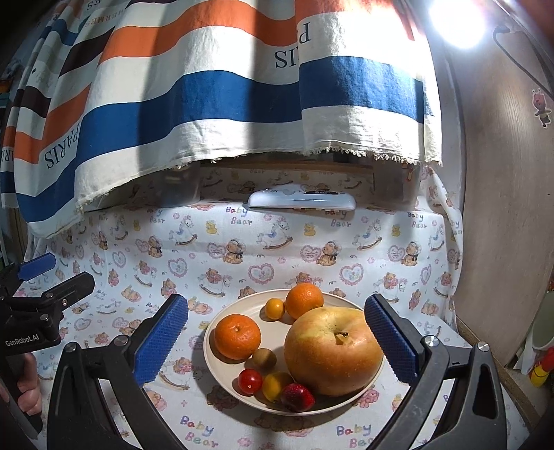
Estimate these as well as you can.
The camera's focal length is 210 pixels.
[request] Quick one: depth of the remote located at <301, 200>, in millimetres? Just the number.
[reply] 262
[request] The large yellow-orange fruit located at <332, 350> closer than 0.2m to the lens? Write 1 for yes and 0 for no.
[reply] 1
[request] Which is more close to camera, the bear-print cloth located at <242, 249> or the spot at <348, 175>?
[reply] bear-print cloth located at <242, 249>
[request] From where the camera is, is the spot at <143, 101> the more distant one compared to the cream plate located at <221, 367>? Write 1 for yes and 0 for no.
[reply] 1
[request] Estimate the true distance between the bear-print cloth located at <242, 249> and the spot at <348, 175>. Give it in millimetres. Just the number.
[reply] 249
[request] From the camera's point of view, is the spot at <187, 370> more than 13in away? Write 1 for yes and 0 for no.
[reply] 0
